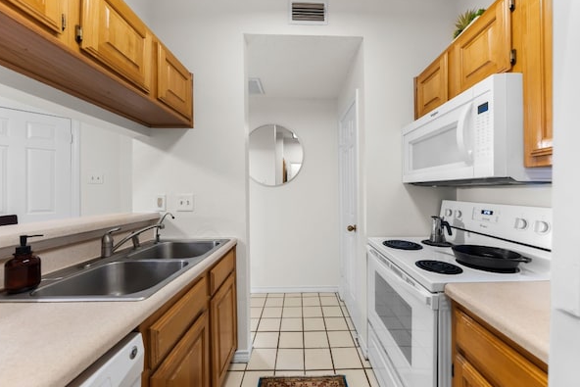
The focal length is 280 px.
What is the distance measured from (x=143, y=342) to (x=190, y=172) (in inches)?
52.4

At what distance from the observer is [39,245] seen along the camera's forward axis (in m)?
1.13

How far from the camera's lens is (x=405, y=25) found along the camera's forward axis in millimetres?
2002

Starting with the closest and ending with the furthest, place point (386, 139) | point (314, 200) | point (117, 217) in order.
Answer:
point (117, 217), point (386, 139), point (314, 200)

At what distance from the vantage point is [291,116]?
128 inches

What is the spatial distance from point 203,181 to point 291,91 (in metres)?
1.61

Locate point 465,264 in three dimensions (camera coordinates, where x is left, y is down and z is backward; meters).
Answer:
(-0.82, 0.33, -1.25)

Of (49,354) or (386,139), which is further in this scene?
(386,139)

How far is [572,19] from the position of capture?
389mm

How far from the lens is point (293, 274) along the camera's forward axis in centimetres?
325

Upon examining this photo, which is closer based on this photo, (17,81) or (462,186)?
(17,81)

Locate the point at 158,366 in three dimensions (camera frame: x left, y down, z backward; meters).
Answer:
(0.42, 0.55, -0.89)

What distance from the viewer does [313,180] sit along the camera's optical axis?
128 inches

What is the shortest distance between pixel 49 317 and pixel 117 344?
198 mm

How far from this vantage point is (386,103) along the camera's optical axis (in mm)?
1989

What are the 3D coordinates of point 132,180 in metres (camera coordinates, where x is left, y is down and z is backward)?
(1.11, -0.09, -1.99)

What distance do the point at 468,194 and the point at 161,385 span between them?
6.52ft

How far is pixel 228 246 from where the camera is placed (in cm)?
177

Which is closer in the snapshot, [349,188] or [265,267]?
[349,188]

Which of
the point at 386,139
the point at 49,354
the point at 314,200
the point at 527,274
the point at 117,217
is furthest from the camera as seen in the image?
the point at 314,200

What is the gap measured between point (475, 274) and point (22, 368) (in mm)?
1406

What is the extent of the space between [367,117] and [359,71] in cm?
43

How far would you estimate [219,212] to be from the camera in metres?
1.99
